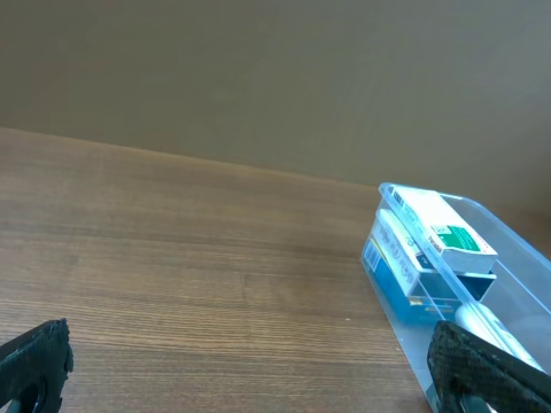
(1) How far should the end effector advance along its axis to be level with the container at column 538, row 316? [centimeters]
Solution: About 19.1 cm along the axis.
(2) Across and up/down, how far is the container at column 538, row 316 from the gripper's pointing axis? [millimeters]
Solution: The alignment correction needed for the container at column 538, row 316 in the end effector's frame is 264 mm to the right and 167 mm down.
